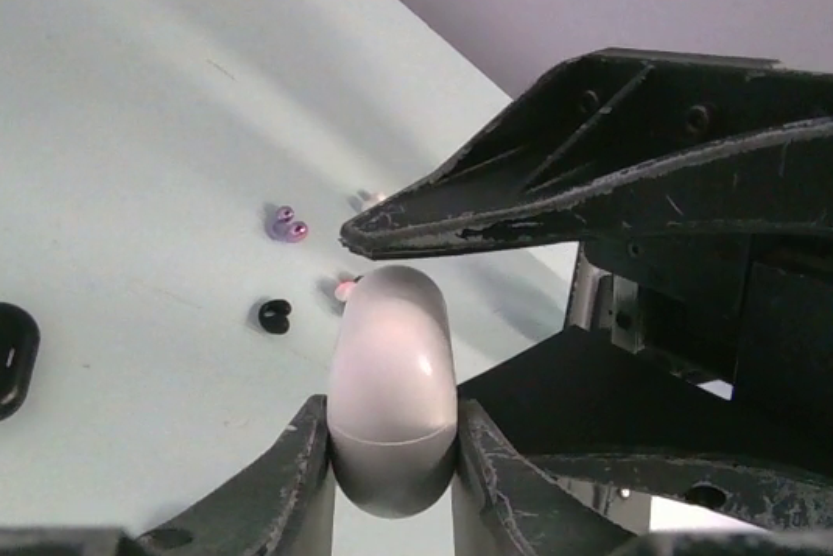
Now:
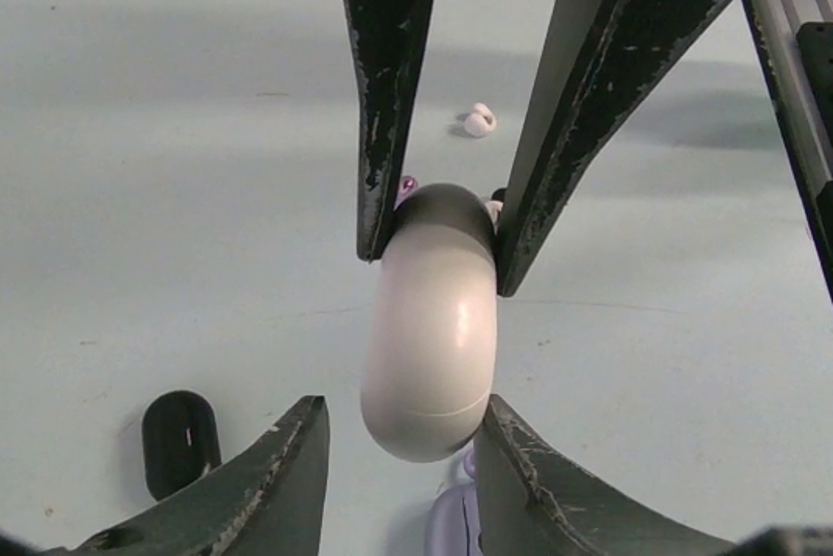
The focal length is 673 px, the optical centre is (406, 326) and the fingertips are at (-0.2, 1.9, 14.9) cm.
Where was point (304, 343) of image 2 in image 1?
[152, 318]
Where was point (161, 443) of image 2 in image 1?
out of view
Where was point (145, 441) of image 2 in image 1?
out of view
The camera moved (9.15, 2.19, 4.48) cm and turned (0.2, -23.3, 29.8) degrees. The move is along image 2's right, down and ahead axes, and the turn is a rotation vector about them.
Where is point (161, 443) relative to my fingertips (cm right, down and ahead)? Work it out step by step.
Match in image 1: out of view, so can't triangulate
Depth by eye ≈ 35.6 cm
Right of the camera = (x - centre x) * depth / focal length = (161 - 406) * 35.6 / 673 = -13.0 cm
Down from the camera = (y - centre y) * depth / focal length = (443 - 326) * 35.6 / 673 = 6.2 cm
From the fingertips = (right, down, depth) - fingertips = (-13.0, 6.2, 35.6) - (-0.2, 1.9, 14.9) = (-12.8, 4.3, 20.7) cm
Is that point where the fingertips would close? no
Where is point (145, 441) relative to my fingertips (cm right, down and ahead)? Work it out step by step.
Match in image 1: out of view, so can't triangulate
Depth by eye ≈ 36.2 cm
Right of the camera = (x - centre x) * depth / focal length = (145 - 406) * 36.2 / 673 = -14.0 cm
Down from the camera = (y - centre y) * depth / focal length = (441 - 326) * 36.2 / 673 = 6.2 cm
From the fingertips = (right, down, depth) - fingertips = (-14.0, 6.2, 36.2) - (-0.2, 1.9, 14.9) = (-13.8, 4.3, 21.3) cm
Is that point where the fingertips would close? no
